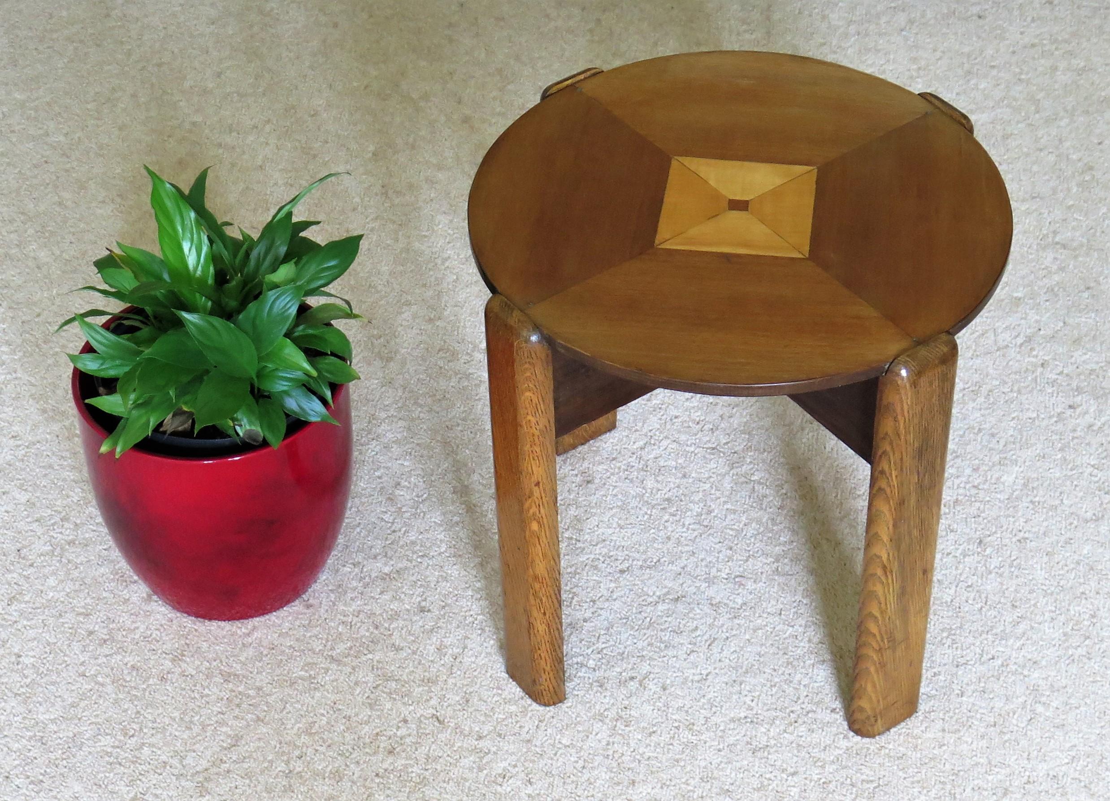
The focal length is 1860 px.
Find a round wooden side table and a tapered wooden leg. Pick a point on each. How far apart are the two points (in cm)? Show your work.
Round wooden side table: at (736, 302), depth ≈ 142.4 cm
Tapered wooden leg: at (525, 501), depth ≈ 151.0 cm
Difference in the image plane ≈ 22.7 cm
Depth difference = 151.0 − 142.4 = 8.6 cm
Straight-line distance = √(difference in the image plane² + depth difference²) = √(22.7² + 8.6²) = 24.3 cm
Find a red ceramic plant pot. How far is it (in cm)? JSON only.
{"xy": [225, 515], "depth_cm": 156.3}
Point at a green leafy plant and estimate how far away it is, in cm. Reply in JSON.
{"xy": [219, 325], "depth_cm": 145.0}
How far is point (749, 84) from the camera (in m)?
1.62
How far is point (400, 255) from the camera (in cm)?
205.6
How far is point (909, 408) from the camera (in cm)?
139.6
